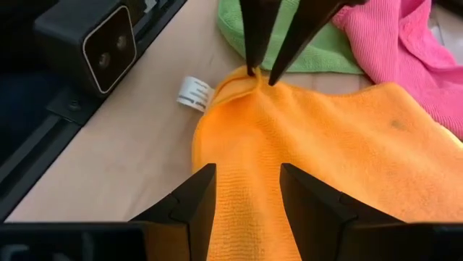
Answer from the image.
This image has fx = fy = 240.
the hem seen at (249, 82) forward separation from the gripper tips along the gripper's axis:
8cm
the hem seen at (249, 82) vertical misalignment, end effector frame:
Up 3cm
